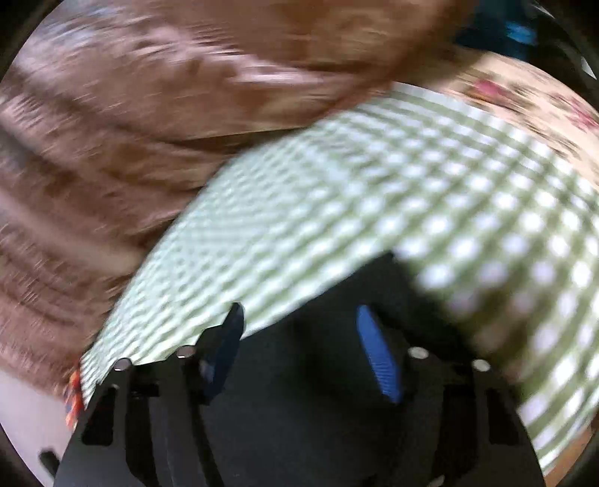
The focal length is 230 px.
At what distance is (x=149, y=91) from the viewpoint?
0.224 meters

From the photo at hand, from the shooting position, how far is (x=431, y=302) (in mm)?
123

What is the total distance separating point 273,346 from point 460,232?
0.163 m

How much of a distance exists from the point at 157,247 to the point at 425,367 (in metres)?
0.522

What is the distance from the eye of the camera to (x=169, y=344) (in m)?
0.254

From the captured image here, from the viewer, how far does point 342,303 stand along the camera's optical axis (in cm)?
15.5

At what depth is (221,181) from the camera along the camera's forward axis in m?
0.394

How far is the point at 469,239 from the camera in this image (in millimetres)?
124

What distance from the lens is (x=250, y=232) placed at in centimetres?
26.9

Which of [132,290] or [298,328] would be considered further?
[132,290]

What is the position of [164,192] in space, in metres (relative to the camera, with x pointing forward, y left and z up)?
(0.402, 0.276, 0.119)

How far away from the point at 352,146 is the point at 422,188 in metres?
0.109

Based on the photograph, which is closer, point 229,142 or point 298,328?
point 298,328

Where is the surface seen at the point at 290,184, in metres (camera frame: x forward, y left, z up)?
(0.269, 0.011, 0.080)

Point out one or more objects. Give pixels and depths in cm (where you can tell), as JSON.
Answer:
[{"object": "checked sheet", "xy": [374, 210], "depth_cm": 18.3}, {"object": "black pants", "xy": [300, 375]}, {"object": "floral fabric", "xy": [524, 97]}]

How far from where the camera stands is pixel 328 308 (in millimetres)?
160

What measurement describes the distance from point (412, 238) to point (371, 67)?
0.268 m

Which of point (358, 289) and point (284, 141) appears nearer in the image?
point (358, 289)
